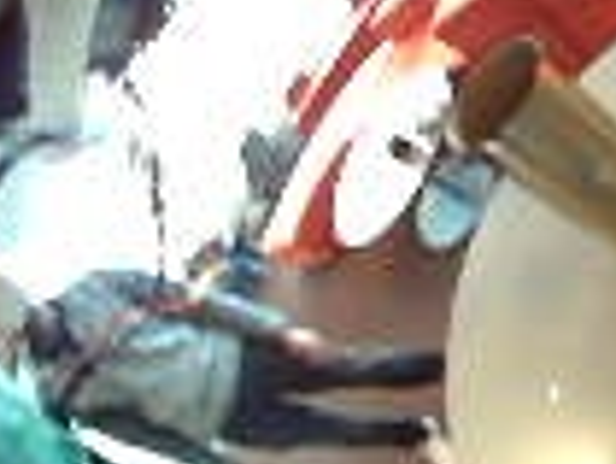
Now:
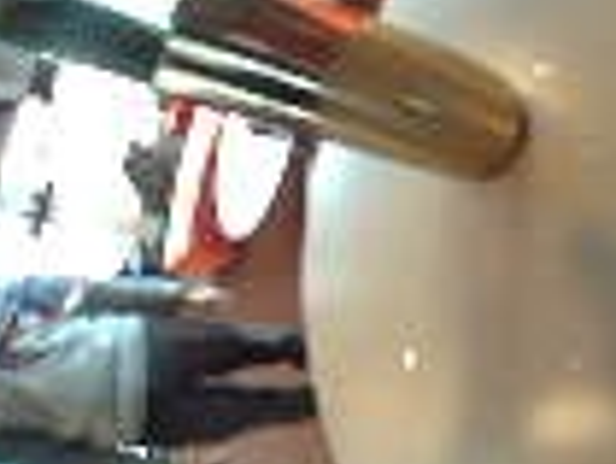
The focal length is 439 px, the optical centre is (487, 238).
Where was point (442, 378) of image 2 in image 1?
[579, 416]
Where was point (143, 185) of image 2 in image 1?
[255, 171]
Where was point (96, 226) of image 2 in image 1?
[204, 194]
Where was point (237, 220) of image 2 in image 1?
[354, 229]
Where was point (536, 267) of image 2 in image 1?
out of view
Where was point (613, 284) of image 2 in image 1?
out of view
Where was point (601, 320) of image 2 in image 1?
out of view
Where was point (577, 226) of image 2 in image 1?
out of view
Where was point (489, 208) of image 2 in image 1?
out of view
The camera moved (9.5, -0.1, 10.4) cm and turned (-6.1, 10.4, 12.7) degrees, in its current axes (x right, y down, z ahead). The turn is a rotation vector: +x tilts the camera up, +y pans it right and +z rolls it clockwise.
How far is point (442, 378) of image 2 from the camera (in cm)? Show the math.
Match in image 1: (579, 416)
Lens distortion: too large to triangulate
Depth ~ 40.1 cm
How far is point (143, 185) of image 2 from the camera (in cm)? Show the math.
Match in image 1: (255, 171)
Lens distortion: too large to triangulate
Depth ~ 376.0 cm
